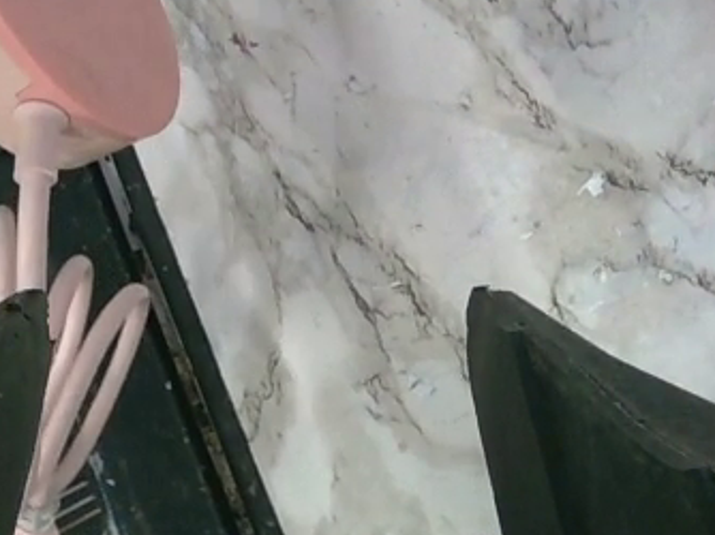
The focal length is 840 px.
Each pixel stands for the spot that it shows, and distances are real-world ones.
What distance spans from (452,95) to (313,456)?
0.152 m

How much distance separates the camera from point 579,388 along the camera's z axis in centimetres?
10.1

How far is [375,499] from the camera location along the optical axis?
0.327 m

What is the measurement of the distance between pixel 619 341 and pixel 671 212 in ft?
0.144

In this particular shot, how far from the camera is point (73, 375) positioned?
273mm

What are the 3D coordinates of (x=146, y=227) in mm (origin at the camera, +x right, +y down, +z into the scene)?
(-98, -18, 383)

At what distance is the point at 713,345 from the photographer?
26.1cm

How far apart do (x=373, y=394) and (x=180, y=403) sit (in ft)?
0.340

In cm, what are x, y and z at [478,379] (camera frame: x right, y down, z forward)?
(2.0, 1.9, 14.6)

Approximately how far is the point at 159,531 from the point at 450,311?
18.5 centimetres

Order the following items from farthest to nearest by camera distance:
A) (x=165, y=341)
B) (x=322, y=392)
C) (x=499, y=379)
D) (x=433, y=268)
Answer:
(x=165, y=341)
(x=322, y=392)
(x=433, y=268)
(x=499, y=379)

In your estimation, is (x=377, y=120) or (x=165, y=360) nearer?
(x=377, y=120)

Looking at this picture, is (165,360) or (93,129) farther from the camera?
(165,360)

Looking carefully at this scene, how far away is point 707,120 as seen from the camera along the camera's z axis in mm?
254

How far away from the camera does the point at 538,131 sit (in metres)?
0.280

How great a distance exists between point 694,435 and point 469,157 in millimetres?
214

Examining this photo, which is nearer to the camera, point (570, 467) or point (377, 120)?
point (570, 467)

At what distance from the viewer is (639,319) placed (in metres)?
0.271

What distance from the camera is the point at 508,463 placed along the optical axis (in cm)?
12.9

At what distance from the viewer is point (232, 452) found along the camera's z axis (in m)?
0.371

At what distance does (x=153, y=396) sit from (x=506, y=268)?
0.183 meters

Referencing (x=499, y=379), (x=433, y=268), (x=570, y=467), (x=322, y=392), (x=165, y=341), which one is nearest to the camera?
(x=570, y=467)

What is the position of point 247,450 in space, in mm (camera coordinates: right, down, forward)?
(-48, 78, 364)
